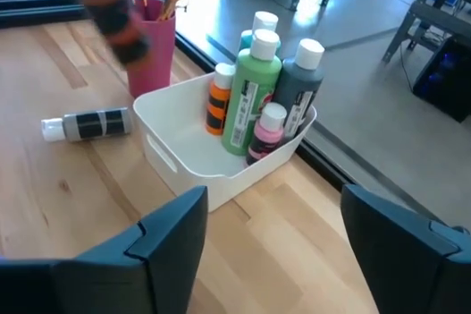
If this picture were rotated 180 degrees, would the green bottle @ (258, 63) end up to the left or right of the magenta cup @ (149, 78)? Format: JSON
Answer:
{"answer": "left"}
Would the left arm have the shorter reach to the magenta cup, if arms stood at the photo's left and right edges? Format: JSON
Answer:
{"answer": "yes"}
If you scatter-plot the objects' pixel coordinates on matplotlib's default y-up axes without inverting them, which of the pink bottle @ (268, 130) or the green bottle @ (258, 63) is plotted lower? Format: JSON
Answer:
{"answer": "the green bottle"}
